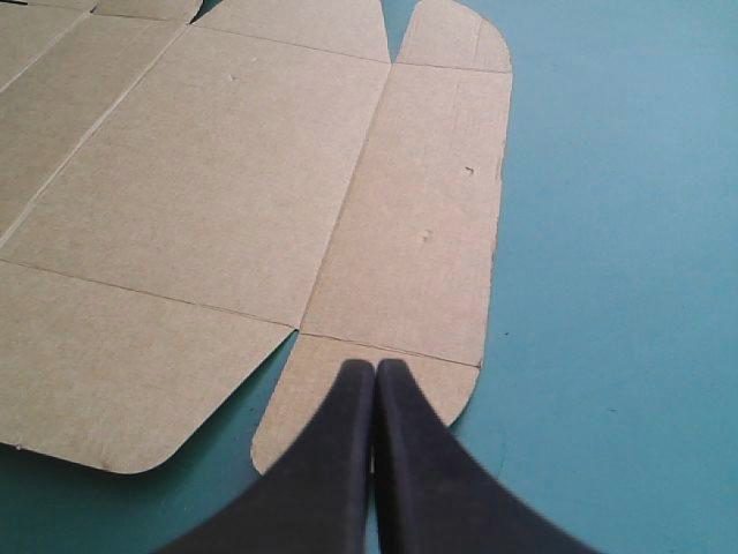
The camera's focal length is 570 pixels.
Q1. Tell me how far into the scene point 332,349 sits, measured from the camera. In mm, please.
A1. Approx. 296 mm.

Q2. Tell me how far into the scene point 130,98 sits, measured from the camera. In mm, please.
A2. Approx. 427 mm.

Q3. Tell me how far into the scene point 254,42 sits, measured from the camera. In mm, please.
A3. Approx. 483 mm.

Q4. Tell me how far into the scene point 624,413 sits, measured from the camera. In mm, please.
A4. Approx. 282 mm.

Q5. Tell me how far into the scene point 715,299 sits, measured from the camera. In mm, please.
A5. Approx. 328 mm.

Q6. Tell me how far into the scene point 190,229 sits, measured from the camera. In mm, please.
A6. Approx. 346 mm.

